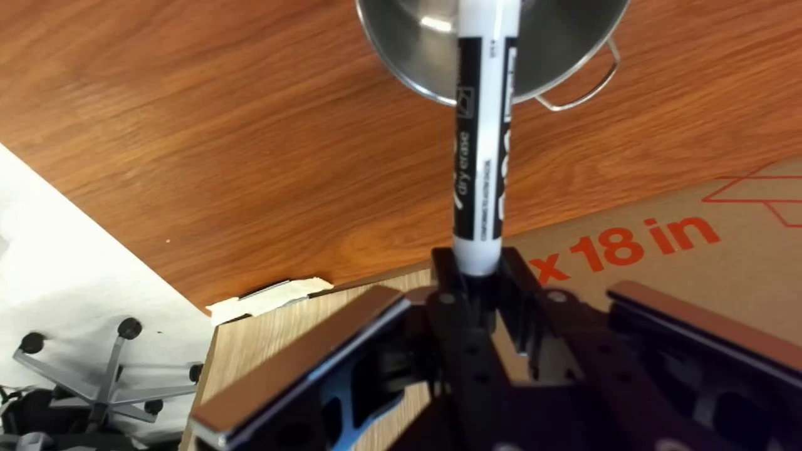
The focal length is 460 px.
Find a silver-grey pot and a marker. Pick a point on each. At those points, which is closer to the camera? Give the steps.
Silver-grey pot: at (566, 25), depth ~ 17.4 cm
Marker: at (477, 158), depth ~ 13.3 cm
Comparison: 13.3 < 17.4
Closer to the camera: marker
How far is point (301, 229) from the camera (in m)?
0.318
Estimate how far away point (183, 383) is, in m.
1.972
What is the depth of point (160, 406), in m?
2.005
